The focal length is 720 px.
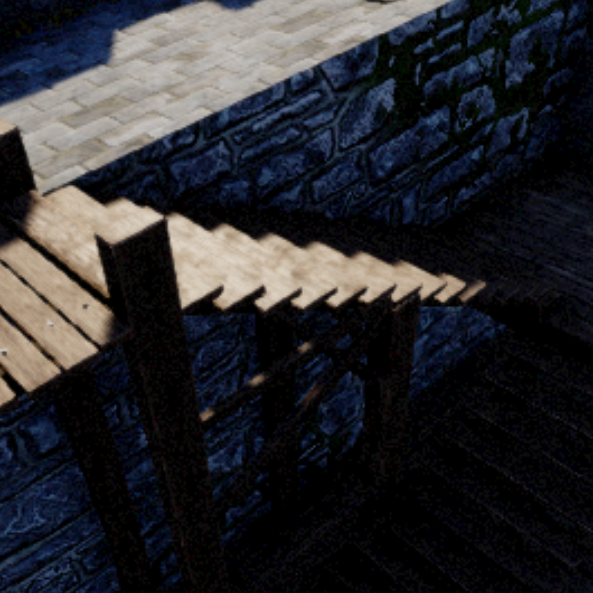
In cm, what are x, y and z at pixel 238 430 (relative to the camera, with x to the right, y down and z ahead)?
(-74, 162, 843)

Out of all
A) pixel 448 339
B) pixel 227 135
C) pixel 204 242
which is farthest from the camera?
pixel 448 339

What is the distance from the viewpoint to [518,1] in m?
8.59

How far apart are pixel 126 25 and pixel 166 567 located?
642cm

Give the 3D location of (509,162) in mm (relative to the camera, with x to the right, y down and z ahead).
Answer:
(2688, -1717, 10180)

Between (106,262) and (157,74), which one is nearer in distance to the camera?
(106,262)

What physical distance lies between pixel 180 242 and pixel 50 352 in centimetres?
159

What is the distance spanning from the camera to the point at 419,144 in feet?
27.8

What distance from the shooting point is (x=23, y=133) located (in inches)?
238

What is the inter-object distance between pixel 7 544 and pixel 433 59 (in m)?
6.53

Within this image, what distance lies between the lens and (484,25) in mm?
8334

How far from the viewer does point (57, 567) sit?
7.11 metres

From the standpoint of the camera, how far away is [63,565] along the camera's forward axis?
7179 millimetres

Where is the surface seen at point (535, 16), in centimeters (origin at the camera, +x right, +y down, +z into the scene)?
(262, -314, 900)

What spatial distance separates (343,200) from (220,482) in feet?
12.1

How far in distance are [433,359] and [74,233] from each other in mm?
7895

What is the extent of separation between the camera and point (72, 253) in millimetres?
4238

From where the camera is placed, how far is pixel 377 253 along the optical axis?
6710 millimetres

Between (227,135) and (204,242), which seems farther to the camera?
(227,135)

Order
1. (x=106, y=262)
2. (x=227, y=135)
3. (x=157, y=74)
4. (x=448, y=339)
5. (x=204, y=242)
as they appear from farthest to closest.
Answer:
(x=448, y=339) > (x=157, y=74) > (x=227, y=135) > (x=204, y=242) > (x=106, y=262)

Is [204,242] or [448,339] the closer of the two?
[204,242]

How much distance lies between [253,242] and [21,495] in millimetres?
3256

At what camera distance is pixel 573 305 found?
8.43m
